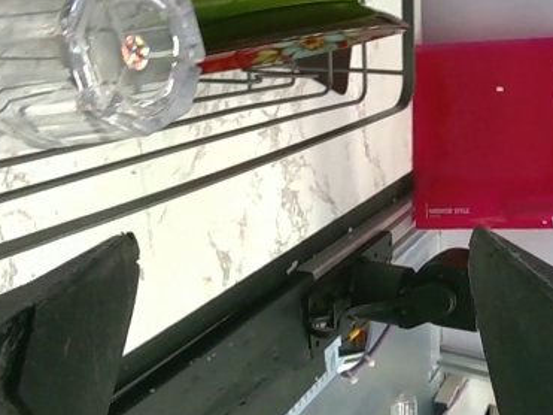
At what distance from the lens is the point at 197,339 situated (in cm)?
45.2

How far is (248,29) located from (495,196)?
55.8 centimetres

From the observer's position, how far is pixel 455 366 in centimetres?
94.5

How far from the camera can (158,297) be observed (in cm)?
40.2

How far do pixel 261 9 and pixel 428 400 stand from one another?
0.741 metres

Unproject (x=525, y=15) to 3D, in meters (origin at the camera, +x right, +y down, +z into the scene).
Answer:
(0.327, -0.251, 0.733)

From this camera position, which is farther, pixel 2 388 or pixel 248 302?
pixel 248 302

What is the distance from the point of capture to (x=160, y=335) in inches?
16.18

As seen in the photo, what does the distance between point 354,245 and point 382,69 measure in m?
0.207

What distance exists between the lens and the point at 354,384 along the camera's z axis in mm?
667

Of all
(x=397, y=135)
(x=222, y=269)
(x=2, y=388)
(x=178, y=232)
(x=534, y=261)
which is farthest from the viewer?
(x=397, y=135)

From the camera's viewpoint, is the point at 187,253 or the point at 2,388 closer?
the point at 2,388

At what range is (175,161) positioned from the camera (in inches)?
15.78

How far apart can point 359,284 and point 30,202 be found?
37.8 cm

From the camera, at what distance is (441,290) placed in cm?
54.1

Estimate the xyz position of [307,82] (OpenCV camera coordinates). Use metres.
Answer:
(0.029, -0.114, 0.529)

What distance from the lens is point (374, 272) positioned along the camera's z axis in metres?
0.610

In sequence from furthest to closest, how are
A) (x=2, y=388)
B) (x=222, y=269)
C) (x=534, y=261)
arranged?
(x=222, y=269) → (x=534, y=261) → (x=2, y=388)

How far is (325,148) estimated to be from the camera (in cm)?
57.1

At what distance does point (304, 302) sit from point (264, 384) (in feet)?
0.276

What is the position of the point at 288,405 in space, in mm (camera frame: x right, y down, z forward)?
(12, 182, 552)

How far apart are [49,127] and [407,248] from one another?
61.3 centimetres

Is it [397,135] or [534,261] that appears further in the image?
[397,135]
